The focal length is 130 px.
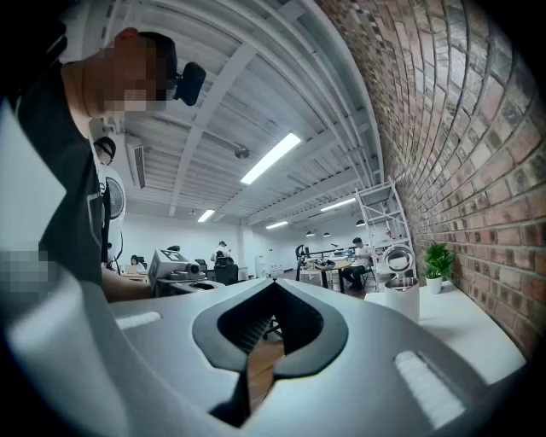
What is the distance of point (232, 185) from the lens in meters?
3.23

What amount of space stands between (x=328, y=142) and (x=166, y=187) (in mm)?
3770

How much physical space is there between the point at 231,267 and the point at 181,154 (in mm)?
2301

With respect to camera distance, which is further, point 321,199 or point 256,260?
point 256,260

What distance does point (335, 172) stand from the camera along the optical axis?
10.301ft

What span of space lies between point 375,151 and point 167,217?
20.800 feet

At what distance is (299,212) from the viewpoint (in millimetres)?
4812

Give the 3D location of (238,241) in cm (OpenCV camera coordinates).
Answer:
(-145.6, 100.7, 513.7)

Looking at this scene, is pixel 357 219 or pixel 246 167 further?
pixel 357 219

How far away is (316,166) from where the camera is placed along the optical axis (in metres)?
2.83

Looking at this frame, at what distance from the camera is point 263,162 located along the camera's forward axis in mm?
1696

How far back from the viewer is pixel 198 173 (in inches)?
99.84

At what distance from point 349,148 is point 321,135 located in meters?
0.53

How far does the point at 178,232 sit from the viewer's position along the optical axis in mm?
3870

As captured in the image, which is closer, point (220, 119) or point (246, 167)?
point (220, 119)

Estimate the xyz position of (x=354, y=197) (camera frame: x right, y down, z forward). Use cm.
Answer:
(256.9, -60.8, 370.3)

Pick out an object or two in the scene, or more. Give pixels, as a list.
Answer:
- teapot [401,294]

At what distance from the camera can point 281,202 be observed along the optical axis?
4.47 metres
